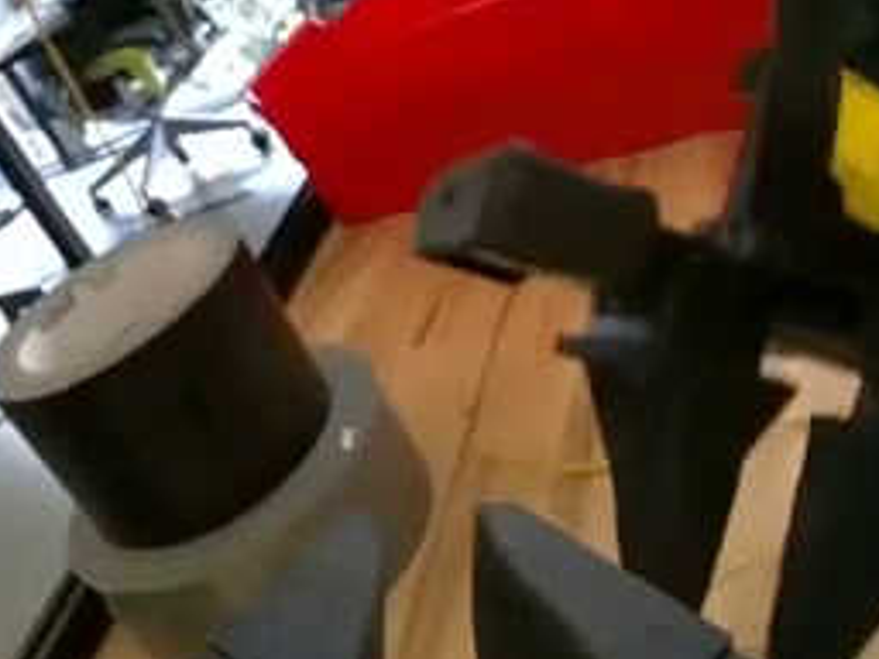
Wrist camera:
Do you know how wide the spool near x=156, y=382 is?
99 mm
What's the distance to the spool near x=156, y=382 from the camera position?
364 mm
